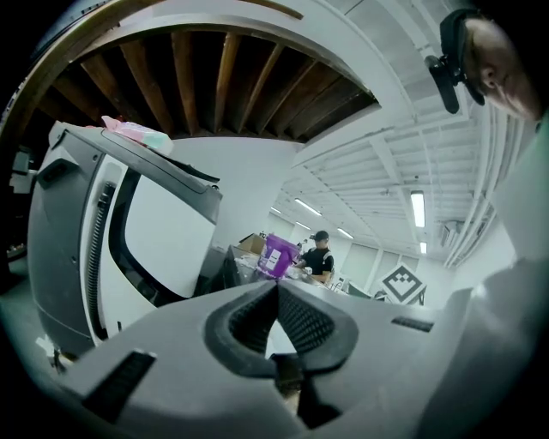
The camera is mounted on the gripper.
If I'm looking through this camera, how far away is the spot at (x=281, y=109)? 4 feet
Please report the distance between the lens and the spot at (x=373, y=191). 8 feet
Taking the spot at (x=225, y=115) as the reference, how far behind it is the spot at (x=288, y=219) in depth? 13 feet
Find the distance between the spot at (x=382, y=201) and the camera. 8 feet
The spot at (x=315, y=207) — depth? 14 feet
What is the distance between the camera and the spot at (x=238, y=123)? 4 feet
